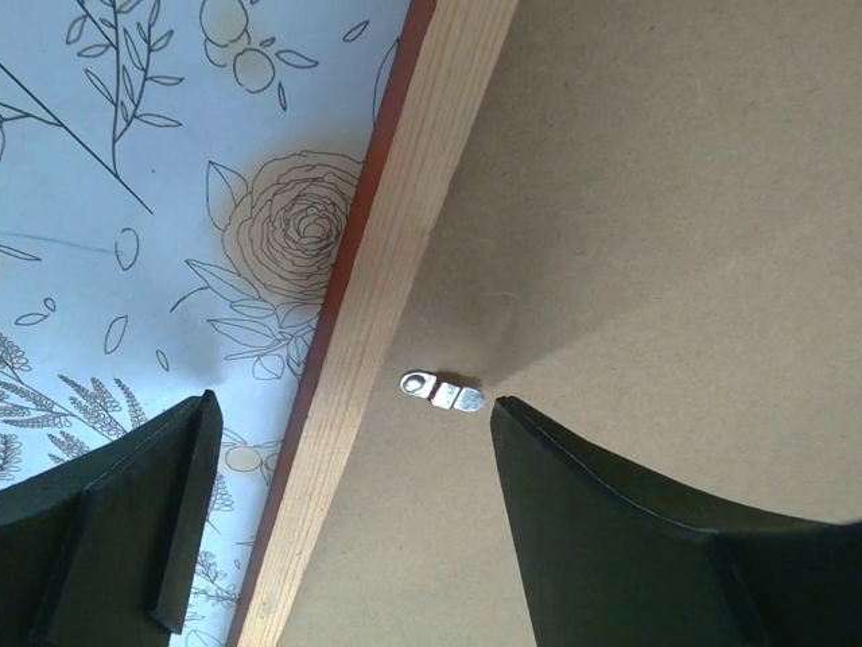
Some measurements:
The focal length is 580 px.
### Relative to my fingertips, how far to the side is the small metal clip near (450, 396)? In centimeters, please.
2.7 centimeters right

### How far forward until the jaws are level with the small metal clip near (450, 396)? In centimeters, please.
1.1 centimeters

